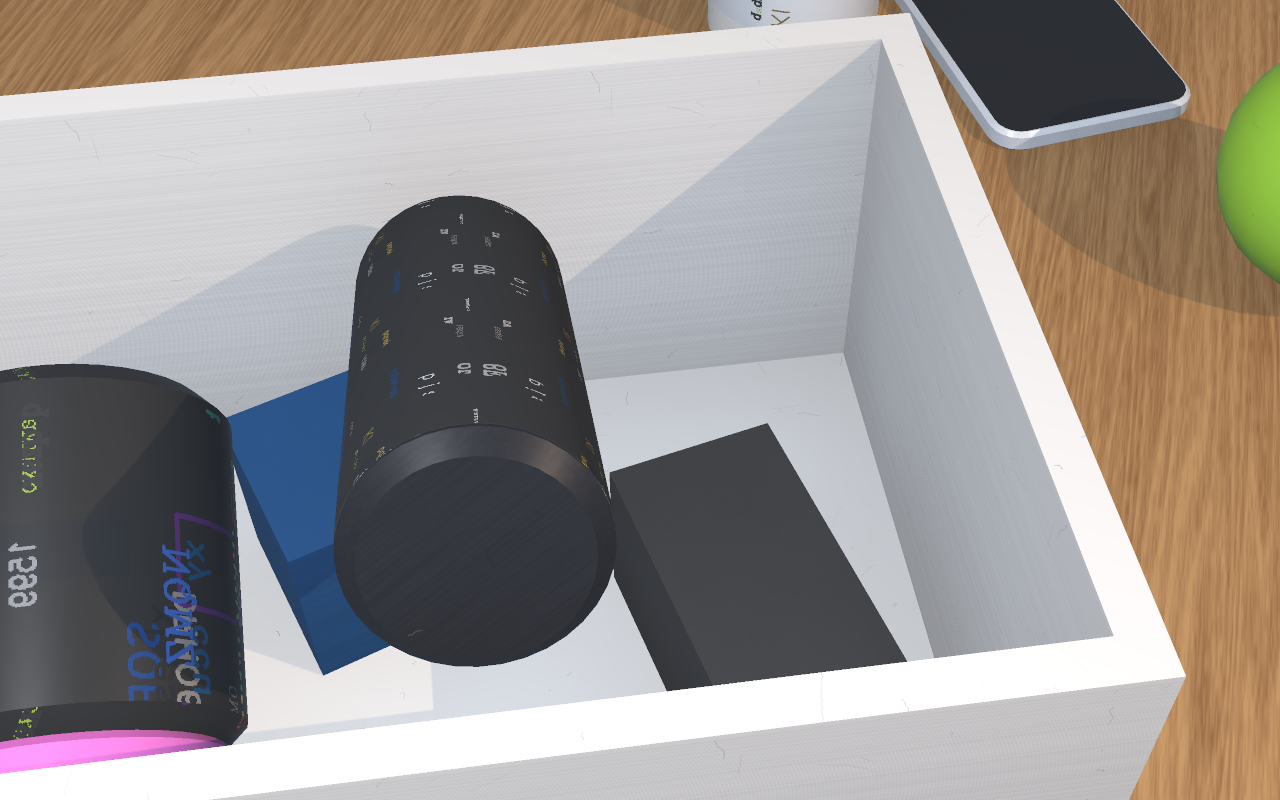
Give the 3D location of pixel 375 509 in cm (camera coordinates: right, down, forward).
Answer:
(-4.8, 2.0, 28.7)

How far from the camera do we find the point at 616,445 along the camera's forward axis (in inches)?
18.41

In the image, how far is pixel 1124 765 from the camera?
0.30 metres

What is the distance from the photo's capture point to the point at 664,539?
0.39 metres

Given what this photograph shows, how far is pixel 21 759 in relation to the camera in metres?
0.33

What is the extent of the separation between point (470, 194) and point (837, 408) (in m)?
0.13

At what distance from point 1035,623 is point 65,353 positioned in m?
0.28

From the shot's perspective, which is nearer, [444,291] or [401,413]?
[401,413]

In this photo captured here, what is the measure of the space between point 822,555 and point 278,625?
0.15 meters

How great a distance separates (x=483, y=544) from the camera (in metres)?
0.29

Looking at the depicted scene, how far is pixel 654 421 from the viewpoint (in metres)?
0.47

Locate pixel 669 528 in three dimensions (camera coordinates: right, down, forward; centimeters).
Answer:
(0.7, 3.2, 39.0)

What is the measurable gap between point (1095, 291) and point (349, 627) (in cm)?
26.2

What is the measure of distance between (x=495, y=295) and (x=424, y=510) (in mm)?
70

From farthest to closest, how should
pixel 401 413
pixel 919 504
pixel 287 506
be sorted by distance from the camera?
1. pixel 919 504
2. pixel 287 506
3. pixel 401 413

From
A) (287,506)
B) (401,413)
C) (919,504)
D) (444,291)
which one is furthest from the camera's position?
(919,504)

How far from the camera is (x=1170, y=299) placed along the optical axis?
0.51 meters

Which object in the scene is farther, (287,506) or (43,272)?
(43,272)

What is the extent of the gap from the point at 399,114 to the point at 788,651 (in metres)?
0.17

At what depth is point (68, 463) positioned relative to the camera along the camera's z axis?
1.140 feet

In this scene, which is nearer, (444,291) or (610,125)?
(444,291)

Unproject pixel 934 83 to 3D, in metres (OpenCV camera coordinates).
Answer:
(0.073, -0.078, 0.391)

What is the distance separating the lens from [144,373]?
37.0 cm
